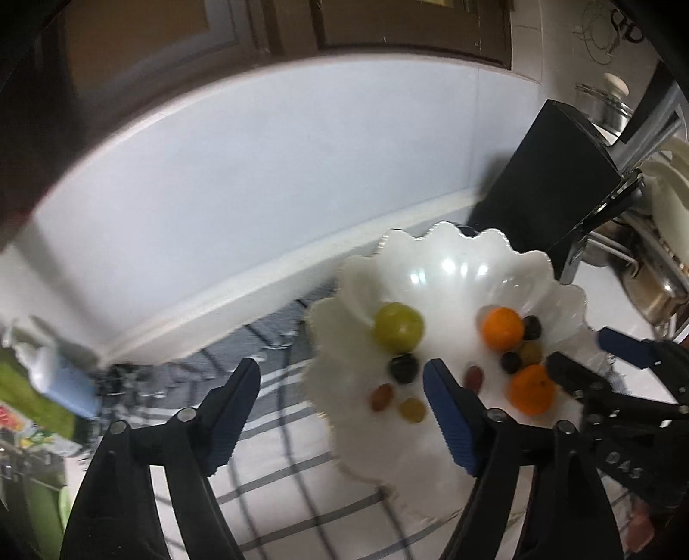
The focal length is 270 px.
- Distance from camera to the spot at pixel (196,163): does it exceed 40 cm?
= nope
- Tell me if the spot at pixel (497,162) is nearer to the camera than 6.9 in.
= nope
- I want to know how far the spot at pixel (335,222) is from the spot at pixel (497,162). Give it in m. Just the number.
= 0.284
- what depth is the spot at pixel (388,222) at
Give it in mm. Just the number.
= 316
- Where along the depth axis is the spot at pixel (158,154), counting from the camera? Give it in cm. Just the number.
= 15.3
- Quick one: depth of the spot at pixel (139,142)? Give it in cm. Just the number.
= 13.7
